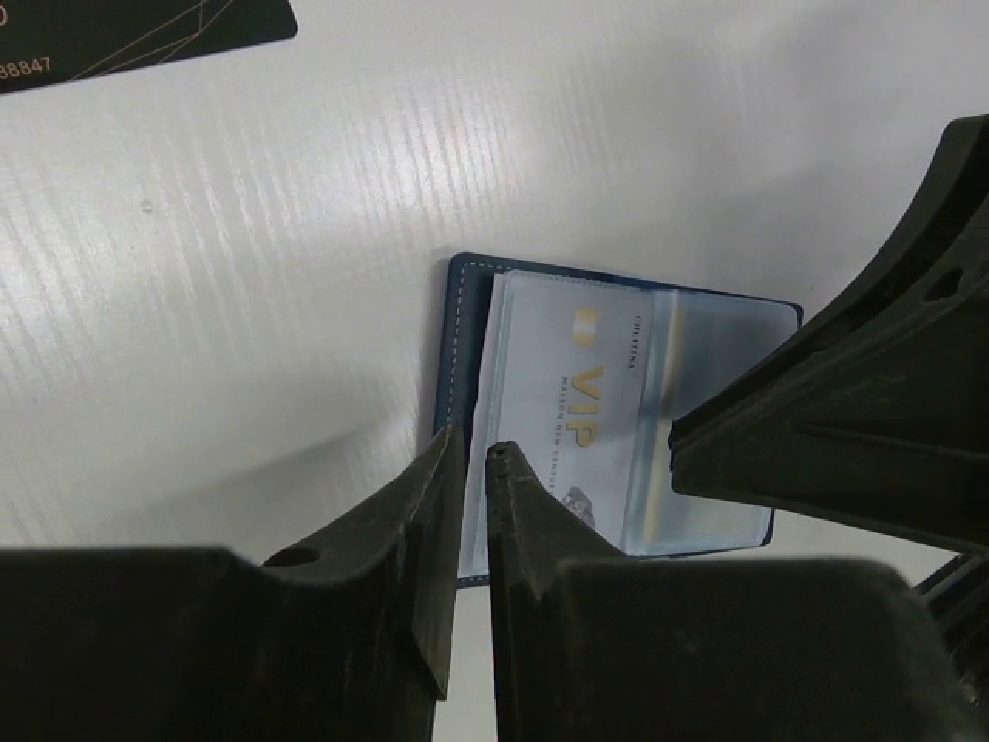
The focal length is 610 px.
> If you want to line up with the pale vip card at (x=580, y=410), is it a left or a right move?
right
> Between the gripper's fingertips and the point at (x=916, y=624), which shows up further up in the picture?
the gripper's fingertips
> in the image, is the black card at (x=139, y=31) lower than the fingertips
no
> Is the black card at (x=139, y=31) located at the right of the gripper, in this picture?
no
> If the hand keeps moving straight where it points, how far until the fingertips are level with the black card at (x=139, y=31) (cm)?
7.2 centimetres
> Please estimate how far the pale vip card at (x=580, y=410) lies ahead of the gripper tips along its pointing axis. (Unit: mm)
37 millimetres
